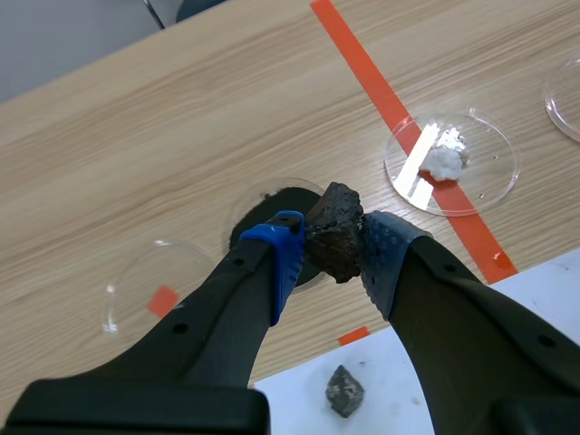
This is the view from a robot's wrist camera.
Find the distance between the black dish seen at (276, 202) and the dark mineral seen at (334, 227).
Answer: 158 mm
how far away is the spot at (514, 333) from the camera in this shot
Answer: 70 mm
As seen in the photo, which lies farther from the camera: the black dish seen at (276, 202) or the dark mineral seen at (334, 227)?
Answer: the black dish
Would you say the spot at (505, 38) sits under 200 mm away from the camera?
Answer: no
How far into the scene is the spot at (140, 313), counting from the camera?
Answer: 263 mm
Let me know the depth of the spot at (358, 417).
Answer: 207 mm
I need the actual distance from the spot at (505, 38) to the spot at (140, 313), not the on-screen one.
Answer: 370 mm
